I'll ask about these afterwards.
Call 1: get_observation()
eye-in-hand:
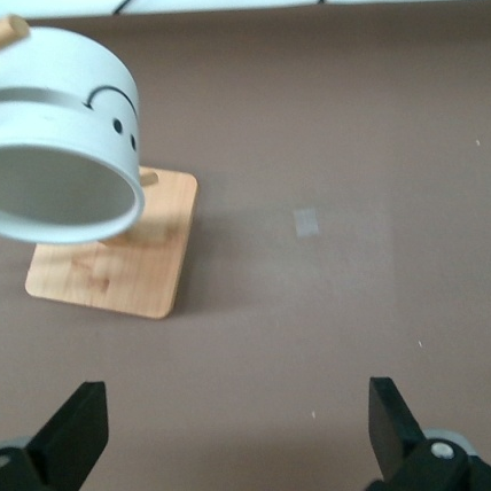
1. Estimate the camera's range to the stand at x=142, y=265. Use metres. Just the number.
0.472
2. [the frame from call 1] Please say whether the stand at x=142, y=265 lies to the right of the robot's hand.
nope
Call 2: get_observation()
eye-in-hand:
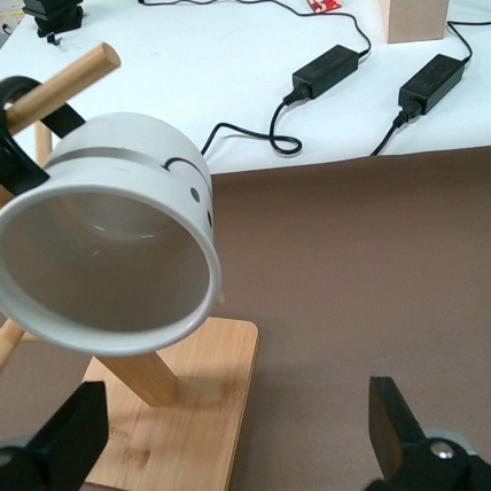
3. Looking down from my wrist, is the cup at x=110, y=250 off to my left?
yep
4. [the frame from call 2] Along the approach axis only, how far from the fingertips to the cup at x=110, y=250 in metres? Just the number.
0.071
